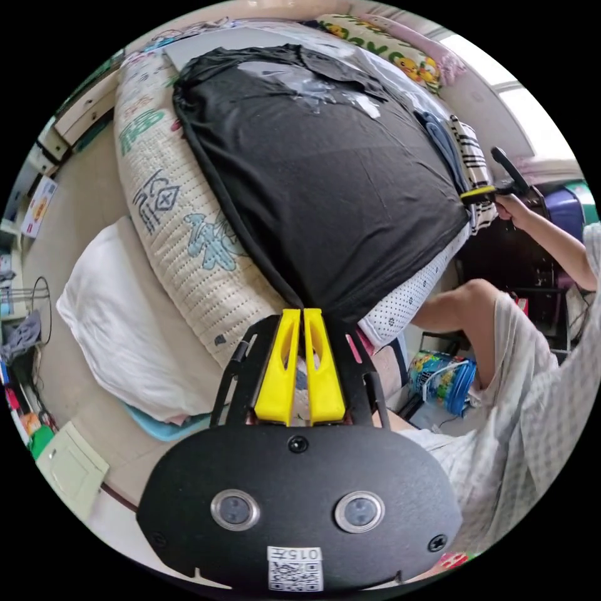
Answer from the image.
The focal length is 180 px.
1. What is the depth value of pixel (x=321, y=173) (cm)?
19.7 cm
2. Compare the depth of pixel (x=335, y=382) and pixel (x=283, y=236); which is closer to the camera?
pixel (x=335, y=382)
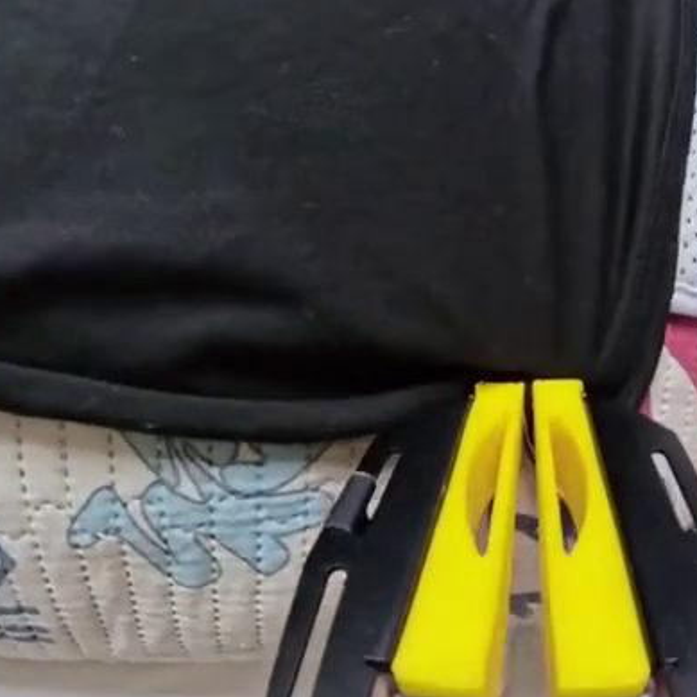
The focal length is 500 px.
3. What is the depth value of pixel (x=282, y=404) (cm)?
16.0 cm
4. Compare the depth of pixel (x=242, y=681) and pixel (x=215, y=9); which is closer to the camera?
pixel (x=215, y=9)
